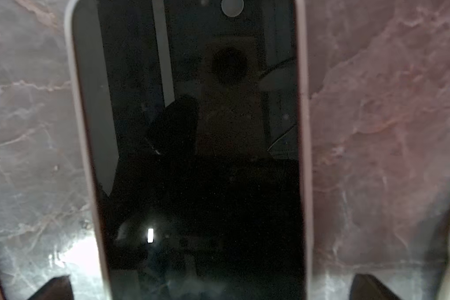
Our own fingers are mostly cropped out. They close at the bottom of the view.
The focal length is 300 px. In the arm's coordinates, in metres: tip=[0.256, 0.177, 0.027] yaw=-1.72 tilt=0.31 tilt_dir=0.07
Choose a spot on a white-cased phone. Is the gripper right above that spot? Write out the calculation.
White-cased phone: pixel (192, 141)
Spot straight below the gripper: (211, 267)
Offset right in the picture ≈ -0.007 m
Offset up in the picture ≈ 0.045 m
Picture right, in the arm's axes = (cos(yaw), sin(yaw)) = (cos(-1.72), sin(-1.72)) = (-0.149, -0.989)
Picture up, in the arm's axes = (-sin(yaw), cos(yaw)) = (0.989, -0.149)
Move = offset right × picture right + offset up × picture up = -0.007 × (-0.149, -0.989) + 0.045 × (0.989, -0.149) = (0.046, 0.000) m
Target = tip + move = (0.256, 0.177) + (0.046, 0.000) = (0.302, 0.177) m
Distance to move = √(0.046² + 0.000²) = 0.046 m
Lined up (within 0.02 m)? 0.046 ≥ 0.02, so no
